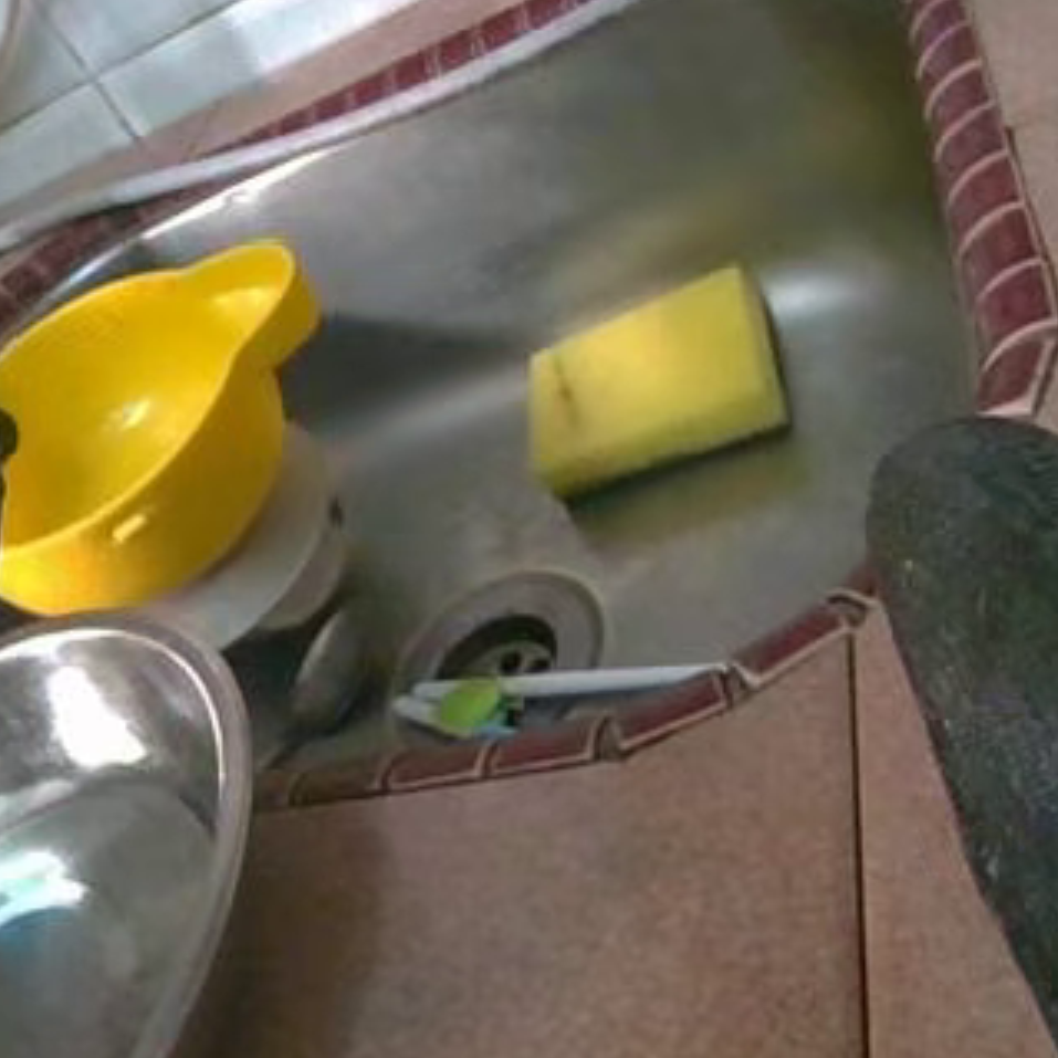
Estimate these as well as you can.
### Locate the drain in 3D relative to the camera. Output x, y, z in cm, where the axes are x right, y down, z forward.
6.6, 8.9, 49.9

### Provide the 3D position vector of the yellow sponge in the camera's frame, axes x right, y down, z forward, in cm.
12.5, -0.1, 50.2

